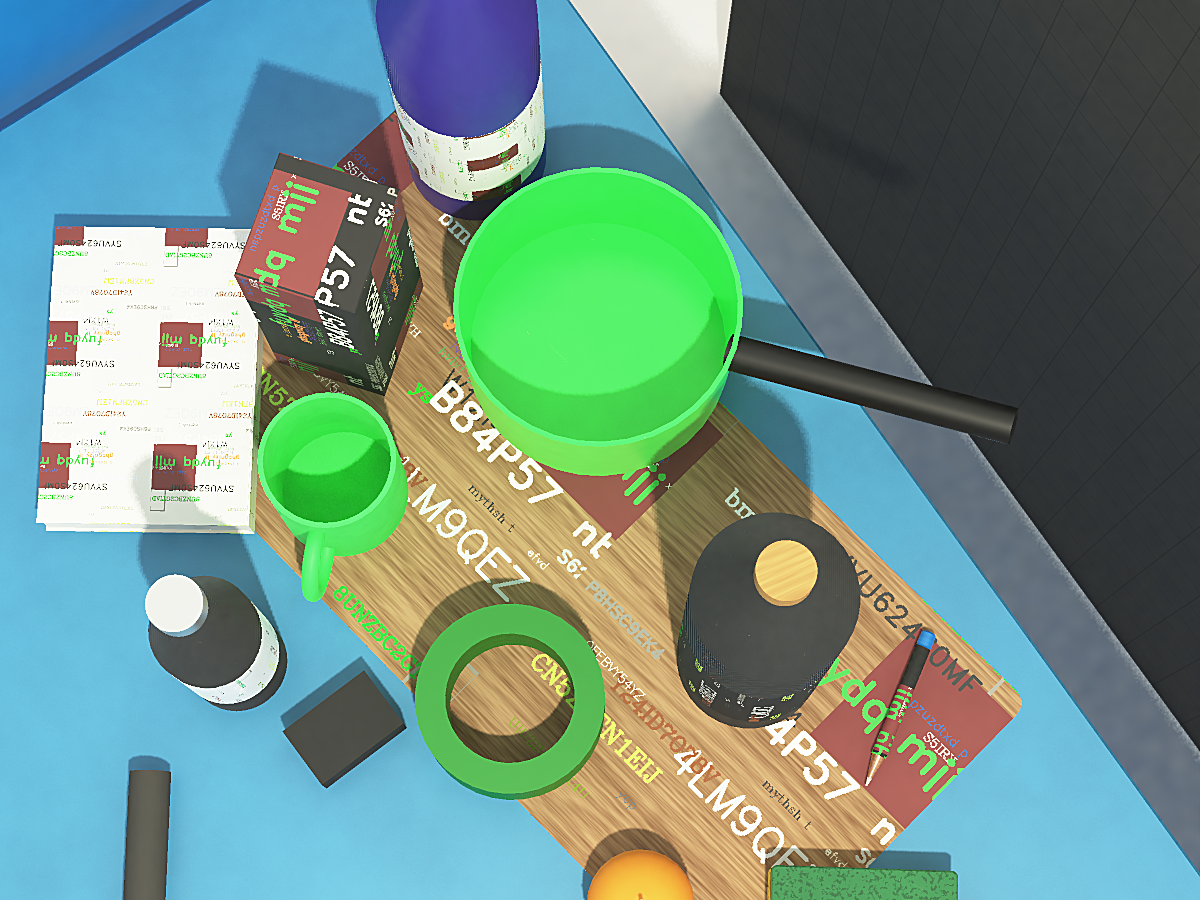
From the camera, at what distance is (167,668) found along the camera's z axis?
1359 millimetres

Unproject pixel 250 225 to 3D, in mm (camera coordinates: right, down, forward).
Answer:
(-221, -142, 1562)

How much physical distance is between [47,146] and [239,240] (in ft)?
0.49

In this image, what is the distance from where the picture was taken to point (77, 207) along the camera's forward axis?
156.4 centimetres

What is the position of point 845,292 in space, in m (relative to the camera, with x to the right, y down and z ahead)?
(0.245, -0.157, 2.469)

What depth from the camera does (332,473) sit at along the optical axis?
4.996 feet

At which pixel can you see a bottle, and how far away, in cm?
(215, 641), 133.1 cm

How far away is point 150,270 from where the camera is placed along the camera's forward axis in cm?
152.6

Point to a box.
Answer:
(331, 273)

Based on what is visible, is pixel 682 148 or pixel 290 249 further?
pixel 682 148

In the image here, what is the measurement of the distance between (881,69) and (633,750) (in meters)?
0.75

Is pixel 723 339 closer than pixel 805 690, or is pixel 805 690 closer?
pixel 805 690

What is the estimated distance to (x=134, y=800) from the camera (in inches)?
57.53

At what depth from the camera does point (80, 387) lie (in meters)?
1.51

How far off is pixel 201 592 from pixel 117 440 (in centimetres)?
25.4

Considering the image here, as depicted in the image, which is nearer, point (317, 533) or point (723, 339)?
point (317, 533)

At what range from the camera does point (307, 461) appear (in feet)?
5.00

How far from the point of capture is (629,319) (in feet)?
5.07

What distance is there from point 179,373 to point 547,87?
11.74 inches
